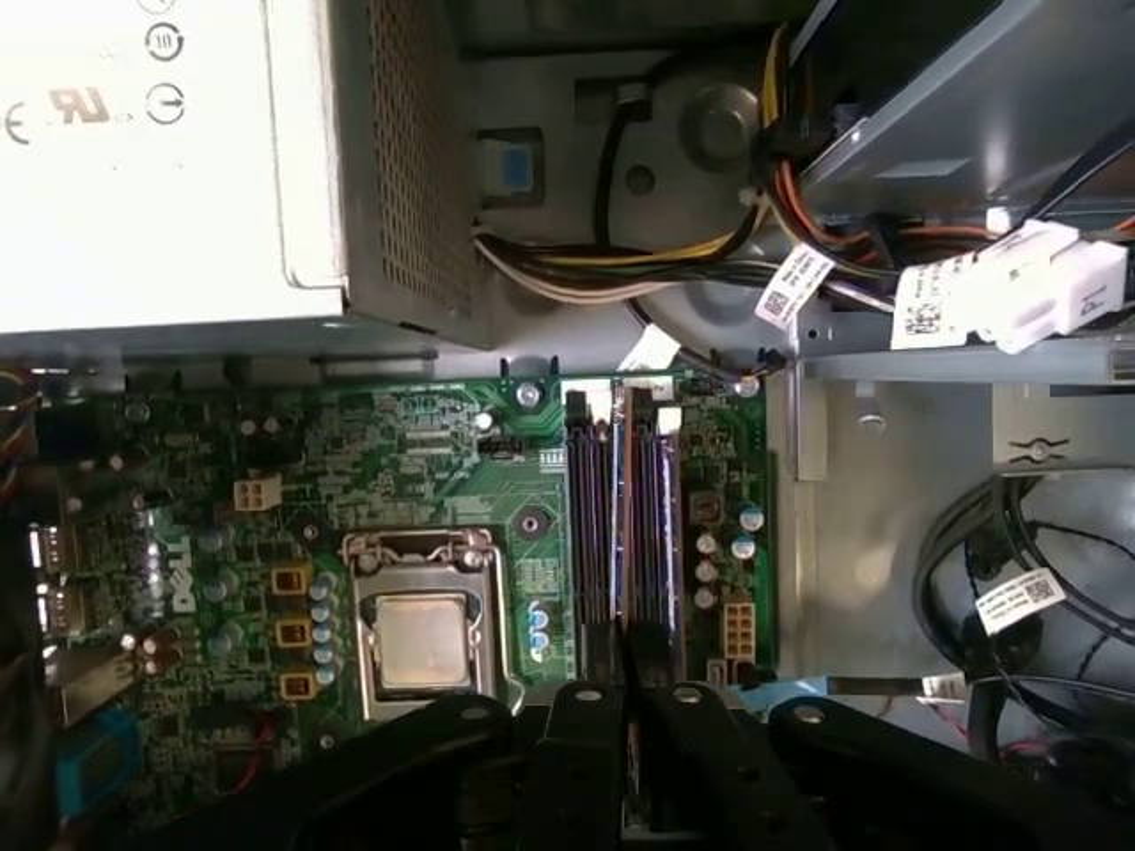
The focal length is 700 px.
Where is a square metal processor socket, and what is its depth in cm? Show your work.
Pixel: (419, 628)
Opposite edges: (419, 594), (425, 688)
Size in pixels = √((425 − 419)² + (688 − 594)²) = 94 px
True size ≈ 3.3 cm
Distance from the camera = focal length × true size / size in pixels = 700 × 3.3 / 94 = 24.6 cm
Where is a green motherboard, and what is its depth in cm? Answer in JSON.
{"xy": [195, 557], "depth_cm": 24.0}
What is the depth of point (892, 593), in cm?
25.5
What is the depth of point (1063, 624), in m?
0.253
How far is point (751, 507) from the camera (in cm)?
22.9
